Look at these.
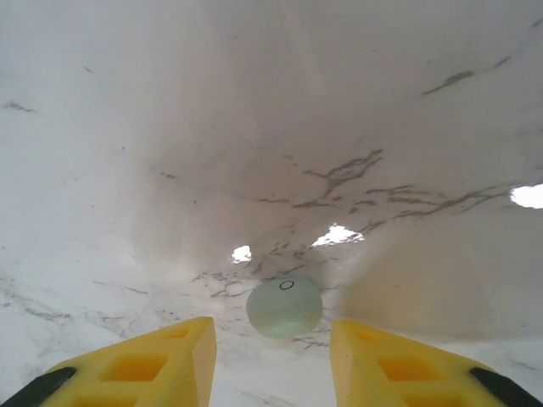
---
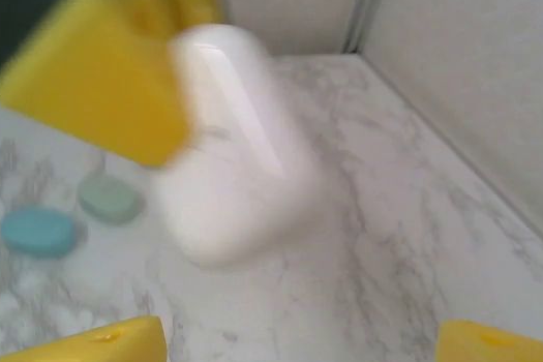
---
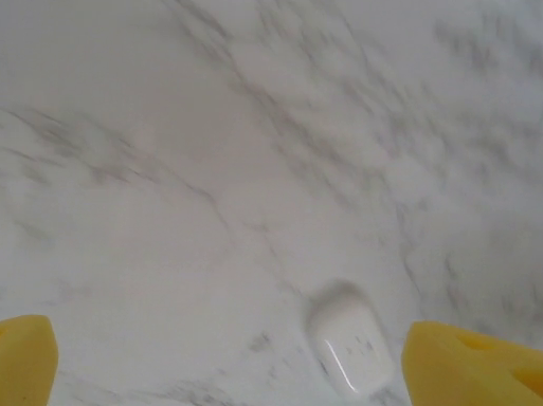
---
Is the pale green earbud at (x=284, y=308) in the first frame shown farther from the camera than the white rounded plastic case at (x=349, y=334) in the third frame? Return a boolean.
False
